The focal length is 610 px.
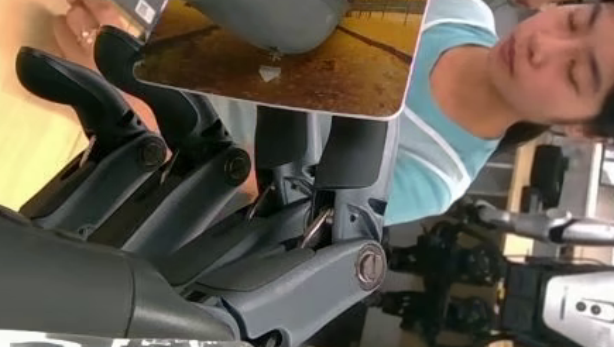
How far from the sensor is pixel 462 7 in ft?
2.771

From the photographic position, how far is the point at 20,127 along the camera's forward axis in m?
0.541

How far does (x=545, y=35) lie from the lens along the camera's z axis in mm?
679

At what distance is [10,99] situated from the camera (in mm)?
529

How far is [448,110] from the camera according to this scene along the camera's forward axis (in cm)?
79.4
